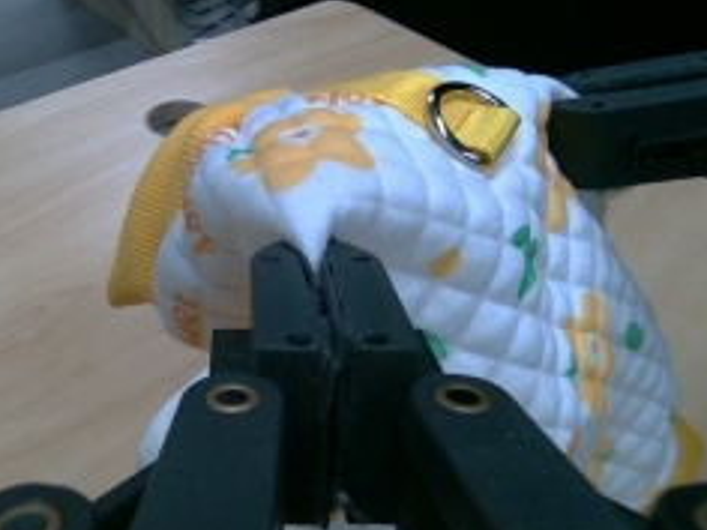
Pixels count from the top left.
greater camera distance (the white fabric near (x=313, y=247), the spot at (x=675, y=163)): The spot at (x=675, y=163)
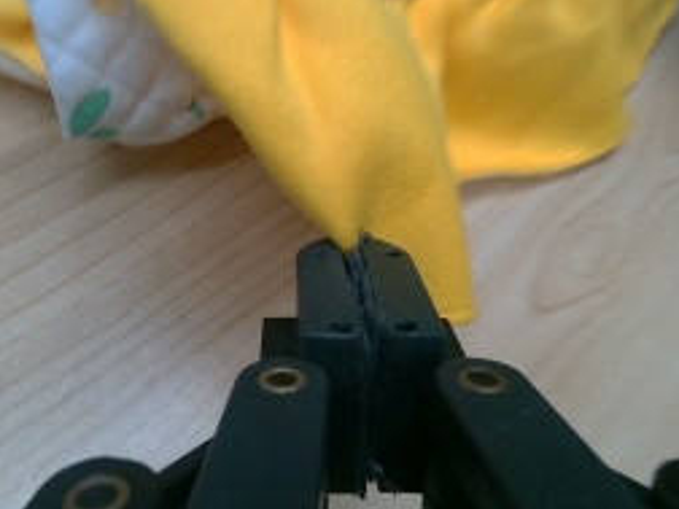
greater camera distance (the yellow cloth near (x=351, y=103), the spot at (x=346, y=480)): The yellow cloth near (x=351, y=103)
